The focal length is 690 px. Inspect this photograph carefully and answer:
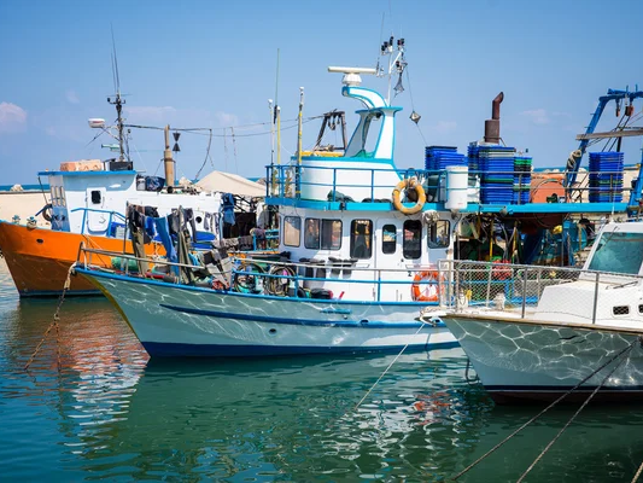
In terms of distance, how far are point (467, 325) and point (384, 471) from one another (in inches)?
113

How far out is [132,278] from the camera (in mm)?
12858

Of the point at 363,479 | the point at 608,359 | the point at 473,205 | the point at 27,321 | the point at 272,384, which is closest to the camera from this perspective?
the point at 363,479

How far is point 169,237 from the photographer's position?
44.8 ft

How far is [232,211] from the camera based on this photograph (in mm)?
27288

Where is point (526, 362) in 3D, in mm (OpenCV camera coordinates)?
(3220, 1903, 10762)

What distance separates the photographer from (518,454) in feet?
30.9

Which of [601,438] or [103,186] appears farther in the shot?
[103,186]

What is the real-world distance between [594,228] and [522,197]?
2513 millimetres

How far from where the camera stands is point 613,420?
10410mm

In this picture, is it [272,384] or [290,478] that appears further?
[272,384]

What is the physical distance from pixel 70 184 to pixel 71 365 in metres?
11.2

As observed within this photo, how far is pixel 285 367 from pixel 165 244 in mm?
3413

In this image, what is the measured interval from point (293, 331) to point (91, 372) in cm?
407

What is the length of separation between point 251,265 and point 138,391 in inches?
148

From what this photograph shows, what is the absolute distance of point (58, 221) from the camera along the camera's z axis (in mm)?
24151

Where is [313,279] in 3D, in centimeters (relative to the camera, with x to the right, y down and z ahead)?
(-16, 74, 1333)

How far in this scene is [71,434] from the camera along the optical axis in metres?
10.3

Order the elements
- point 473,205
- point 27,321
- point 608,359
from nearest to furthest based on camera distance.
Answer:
1. point 608,359
2. point 473,205
3. point 27,321

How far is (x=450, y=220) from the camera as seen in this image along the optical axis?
15295mm

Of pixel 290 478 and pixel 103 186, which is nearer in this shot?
pixel 290 478

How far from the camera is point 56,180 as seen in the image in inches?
943

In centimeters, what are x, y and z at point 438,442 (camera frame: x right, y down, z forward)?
(168, 288, 984)
